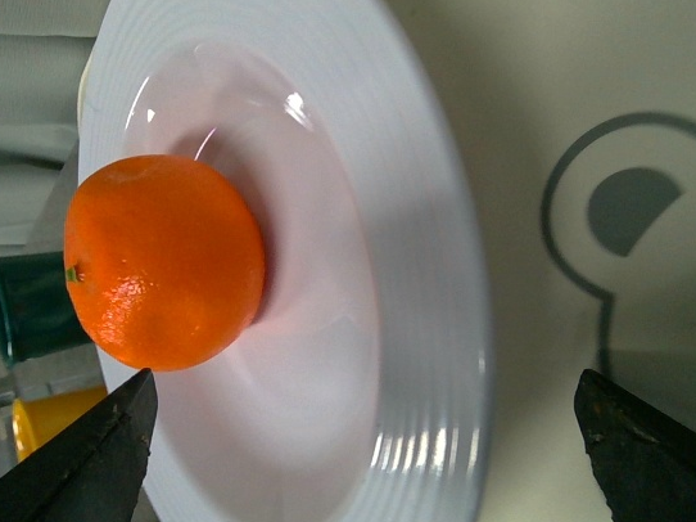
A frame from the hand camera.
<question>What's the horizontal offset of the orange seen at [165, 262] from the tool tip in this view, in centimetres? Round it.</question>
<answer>5 left</answer>
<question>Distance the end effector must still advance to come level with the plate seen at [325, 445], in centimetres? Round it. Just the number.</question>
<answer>4</answer>
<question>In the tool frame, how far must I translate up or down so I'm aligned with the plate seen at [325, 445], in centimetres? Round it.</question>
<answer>6 down</answer>
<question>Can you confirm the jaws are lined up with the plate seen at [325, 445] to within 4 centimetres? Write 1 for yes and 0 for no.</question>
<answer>0</answer>
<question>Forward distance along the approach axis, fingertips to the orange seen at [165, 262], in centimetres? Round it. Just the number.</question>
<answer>6</answer>
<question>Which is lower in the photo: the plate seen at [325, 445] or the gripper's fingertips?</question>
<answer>the plate seen at [325, 445]</answer>
